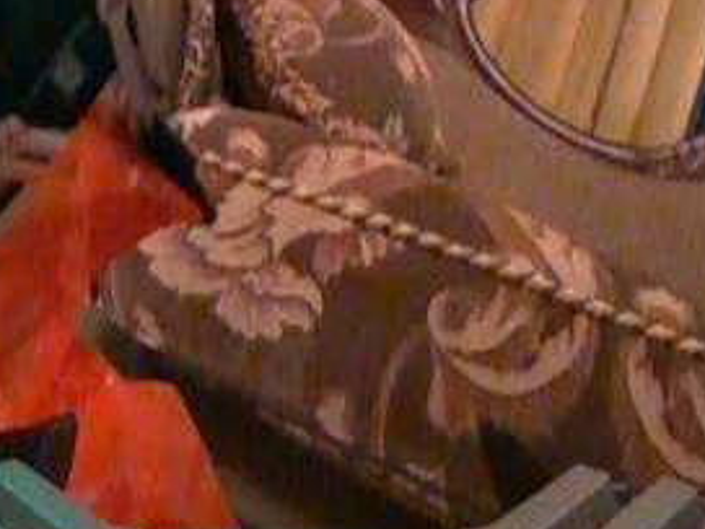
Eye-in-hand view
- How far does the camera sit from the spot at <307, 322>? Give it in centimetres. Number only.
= 76.5
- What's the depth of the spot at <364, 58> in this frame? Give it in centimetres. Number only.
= 95.7
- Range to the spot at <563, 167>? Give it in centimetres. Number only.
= 167.4
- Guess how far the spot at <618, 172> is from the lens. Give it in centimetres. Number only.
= 168.5
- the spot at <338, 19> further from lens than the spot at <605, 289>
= Yep
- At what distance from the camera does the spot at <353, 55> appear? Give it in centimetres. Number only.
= 95.2
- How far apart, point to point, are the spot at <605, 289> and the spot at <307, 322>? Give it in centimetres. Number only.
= 25.5
